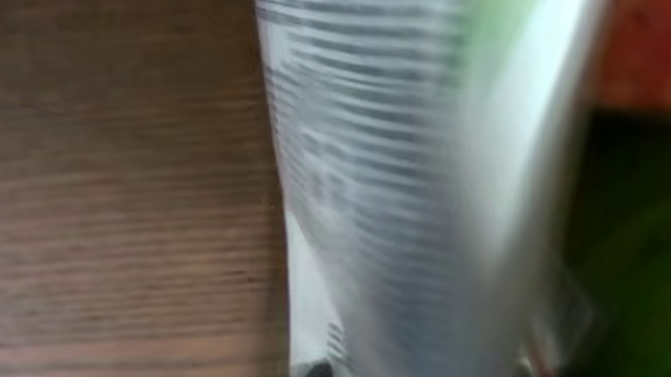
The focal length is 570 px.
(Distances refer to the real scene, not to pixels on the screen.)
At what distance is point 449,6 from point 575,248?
43 mm

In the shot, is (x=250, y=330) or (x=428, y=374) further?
(x=250, y=330)

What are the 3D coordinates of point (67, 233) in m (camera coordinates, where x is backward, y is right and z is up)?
(-0.121, -0.053, -0.009)

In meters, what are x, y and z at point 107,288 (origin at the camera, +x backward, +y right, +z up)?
(-0.127, -0.047, -0.021)

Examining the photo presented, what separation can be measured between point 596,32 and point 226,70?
2.60 inches

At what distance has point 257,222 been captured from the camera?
12.0 centimetres

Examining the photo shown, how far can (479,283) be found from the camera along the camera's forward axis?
9.2 cm

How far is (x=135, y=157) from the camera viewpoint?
0.376ft

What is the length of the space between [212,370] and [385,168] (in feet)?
0.227

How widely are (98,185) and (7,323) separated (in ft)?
0.131

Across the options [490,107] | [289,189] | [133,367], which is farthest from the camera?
[133,367]

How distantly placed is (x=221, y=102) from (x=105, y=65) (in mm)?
21

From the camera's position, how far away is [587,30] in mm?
90

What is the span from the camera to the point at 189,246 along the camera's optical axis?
0.401 feet

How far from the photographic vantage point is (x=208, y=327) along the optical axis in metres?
0.130

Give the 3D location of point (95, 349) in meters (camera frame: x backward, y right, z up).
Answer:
(-0.133, -0.053, -0.036)

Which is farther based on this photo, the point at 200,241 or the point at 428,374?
the point at 200,241

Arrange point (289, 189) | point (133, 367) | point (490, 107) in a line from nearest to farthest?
point (490, 107), point (289, 189), point (133, 367)

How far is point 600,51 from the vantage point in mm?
92

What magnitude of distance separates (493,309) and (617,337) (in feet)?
0.081

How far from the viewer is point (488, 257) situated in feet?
0.304

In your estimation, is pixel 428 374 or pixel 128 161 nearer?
pixel 428 374

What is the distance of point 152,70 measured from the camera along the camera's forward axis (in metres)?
0.108
